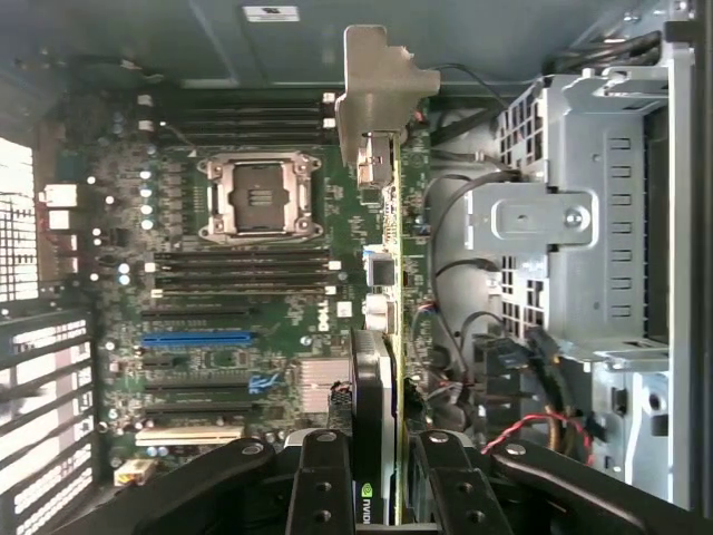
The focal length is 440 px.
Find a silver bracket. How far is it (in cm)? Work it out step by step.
Location: (514, 217)
Edges: (468, 219), (592, 219)
Size in the image = 592 - 468 = 124 px
Actual size ~ 8.5 cm
Depth = focal length * actual size / size in the image = 440 * 8.5 / 124 = 30.2 cm
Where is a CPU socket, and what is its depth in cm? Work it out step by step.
Location: (259, 190)
Edges: (209, 198), (310, 197)
Size in the image = sqrt((310 - 209)**2 + (198 - 197)**2) = 101 px
Actual size ~ 8.3 cm
Depth = focal length * actual size / size in the image = 440 * 8.3 / 101 = 36.2 cm
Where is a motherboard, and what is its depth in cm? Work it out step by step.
Location: (236, 251)
Edges: (87, 290), (425, 271)
Size in the image = sqrt((425 - 87)**2 + (290 - 271)**2) = 339 px
Actual size ~ 28.4 cm
Depth = focal length * actual size / size in the image = 440 * 28.4 / 339 = 36.9 cm
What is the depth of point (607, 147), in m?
0.293
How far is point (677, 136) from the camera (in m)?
0.227
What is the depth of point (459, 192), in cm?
30.6
